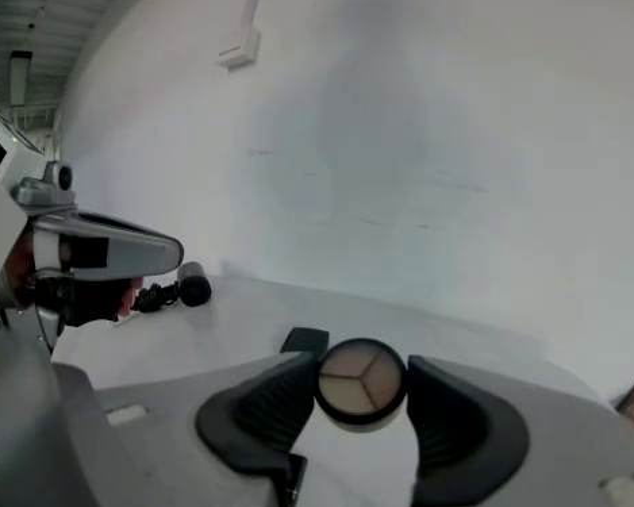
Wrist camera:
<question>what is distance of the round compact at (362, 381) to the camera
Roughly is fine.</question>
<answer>4 inches.</answer>
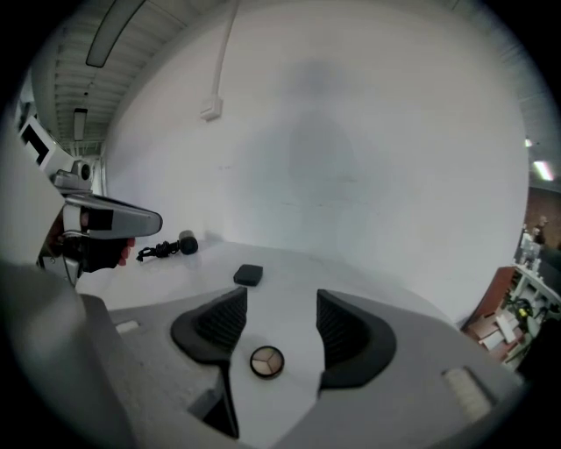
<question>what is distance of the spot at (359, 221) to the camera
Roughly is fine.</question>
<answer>16 inches.</answer>
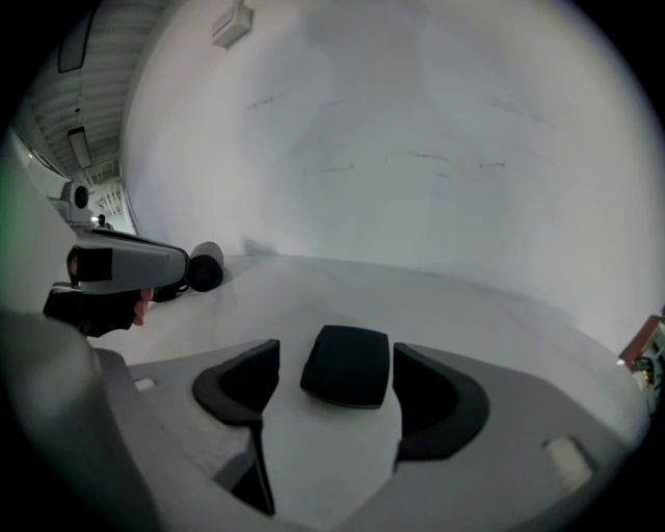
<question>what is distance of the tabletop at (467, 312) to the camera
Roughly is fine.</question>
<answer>6 inches.</answer>
